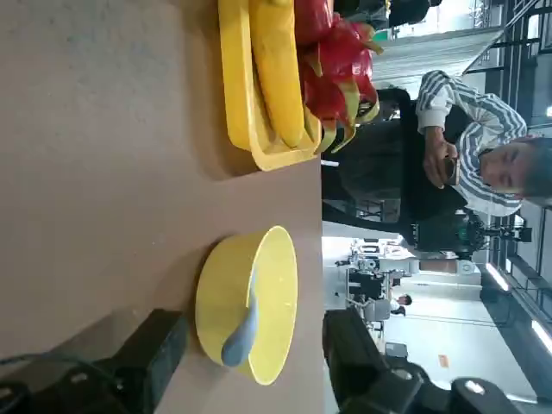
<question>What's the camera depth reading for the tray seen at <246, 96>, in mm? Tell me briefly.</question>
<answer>Somewhere near 246 mm.</answer>
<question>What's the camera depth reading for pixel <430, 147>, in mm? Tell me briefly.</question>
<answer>Approximately 1031 mm.</answer>
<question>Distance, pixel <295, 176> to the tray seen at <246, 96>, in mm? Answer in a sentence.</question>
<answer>I'd say 238 mm.</answer>
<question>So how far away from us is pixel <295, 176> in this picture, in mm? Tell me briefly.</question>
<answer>Close to 477 mm.</answer>
